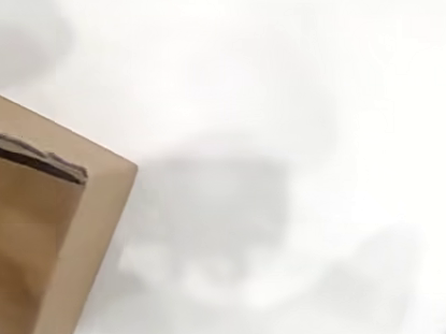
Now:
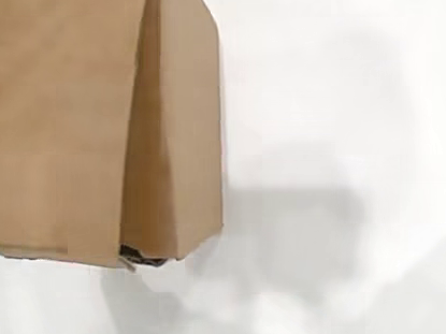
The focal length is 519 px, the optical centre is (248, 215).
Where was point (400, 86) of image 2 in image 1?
[296, 73]
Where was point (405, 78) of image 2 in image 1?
[300, 66]
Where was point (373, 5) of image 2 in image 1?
out of view
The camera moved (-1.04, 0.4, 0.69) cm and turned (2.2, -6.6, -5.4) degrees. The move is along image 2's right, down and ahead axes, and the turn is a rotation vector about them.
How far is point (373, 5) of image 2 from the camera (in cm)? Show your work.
Same point in image 1: out of view, so can't triangulate
Depth by eye ≈ 18.6 cm
